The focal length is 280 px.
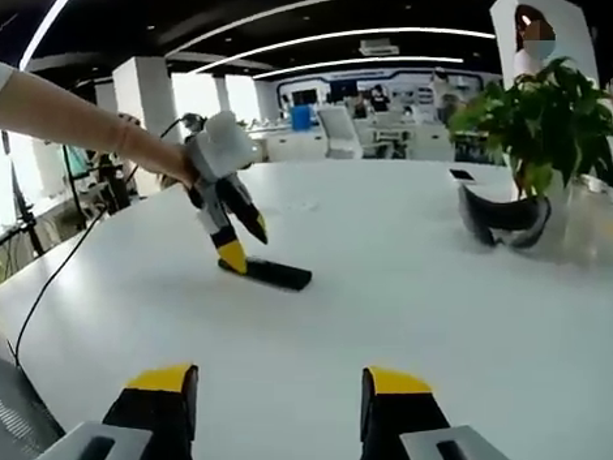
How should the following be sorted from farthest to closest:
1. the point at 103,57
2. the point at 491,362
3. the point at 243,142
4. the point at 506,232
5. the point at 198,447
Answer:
1. the point at 103,57
2. the point at 506,232
3. the point at 243,142
4. the point at 491,362
5. the point at 198,447

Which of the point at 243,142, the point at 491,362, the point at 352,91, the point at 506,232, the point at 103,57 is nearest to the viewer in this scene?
the point at 491,362

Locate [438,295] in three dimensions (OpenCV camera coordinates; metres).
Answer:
(0.163, 0.078, 0.302)

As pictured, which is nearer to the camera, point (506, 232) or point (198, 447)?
point (198, 447)

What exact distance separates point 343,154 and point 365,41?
4281 mm

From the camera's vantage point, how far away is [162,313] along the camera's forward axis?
0.316 m

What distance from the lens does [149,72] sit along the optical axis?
324.3cm

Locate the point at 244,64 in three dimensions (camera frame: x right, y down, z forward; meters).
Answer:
(-1.225, -3.558, 5.001)

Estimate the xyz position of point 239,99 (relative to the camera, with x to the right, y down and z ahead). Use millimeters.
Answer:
(-1315, -2688, 5065)

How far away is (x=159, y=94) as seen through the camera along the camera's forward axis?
3.508 metres

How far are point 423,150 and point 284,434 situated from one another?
2.756 metres

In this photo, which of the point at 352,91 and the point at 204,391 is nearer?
the point at 204,391

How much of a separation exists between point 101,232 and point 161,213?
0.205 m

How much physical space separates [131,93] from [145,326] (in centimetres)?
440.0

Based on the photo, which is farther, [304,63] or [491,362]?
[304,63]

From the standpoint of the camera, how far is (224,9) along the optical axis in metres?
2.598

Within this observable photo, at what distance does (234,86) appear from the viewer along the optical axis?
196.24 inches

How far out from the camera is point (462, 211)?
39.7cm

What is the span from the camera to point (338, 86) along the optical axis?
503.5 centimetres

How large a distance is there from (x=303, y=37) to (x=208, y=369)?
5.369 m

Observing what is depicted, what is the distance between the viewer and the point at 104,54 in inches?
99.26

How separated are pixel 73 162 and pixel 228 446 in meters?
2.104

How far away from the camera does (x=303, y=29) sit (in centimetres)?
378.8
